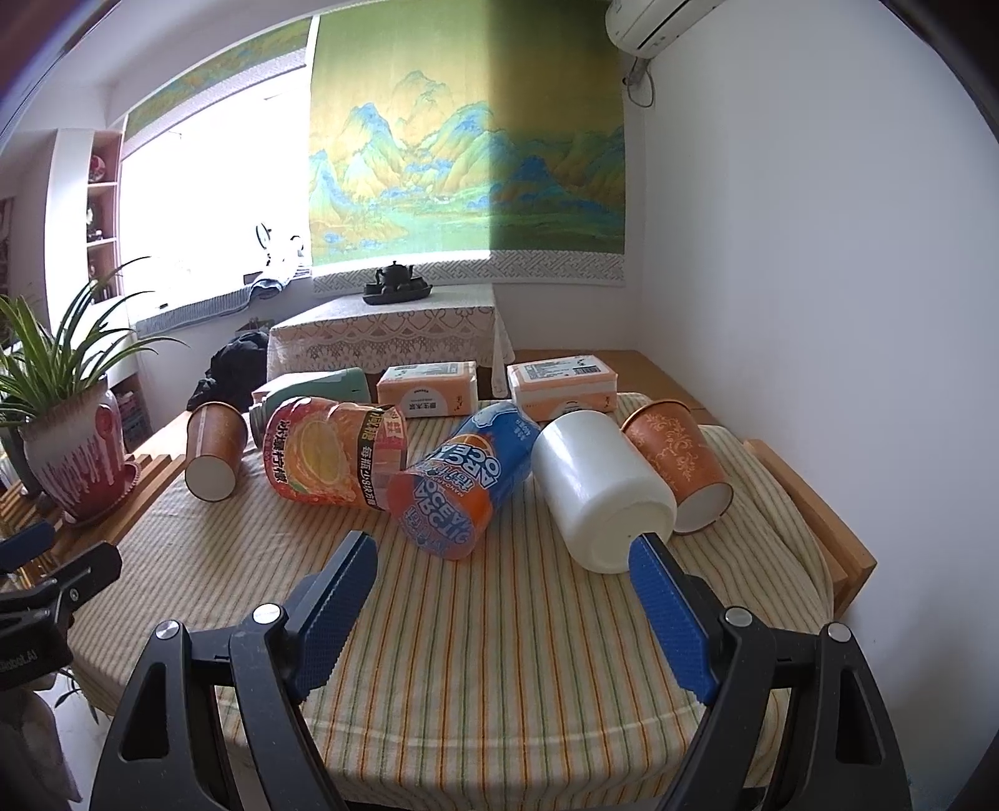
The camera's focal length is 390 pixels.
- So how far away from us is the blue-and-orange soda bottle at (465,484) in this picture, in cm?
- 22.8 cm
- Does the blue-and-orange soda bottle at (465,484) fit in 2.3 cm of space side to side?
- Nope
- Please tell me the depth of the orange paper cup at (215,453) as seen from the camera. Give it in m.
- 0.274 m
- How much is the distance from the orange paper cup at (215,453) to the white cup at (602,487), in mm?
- 318 mm
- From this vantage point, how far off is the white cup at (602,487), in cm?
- 20.6 cm
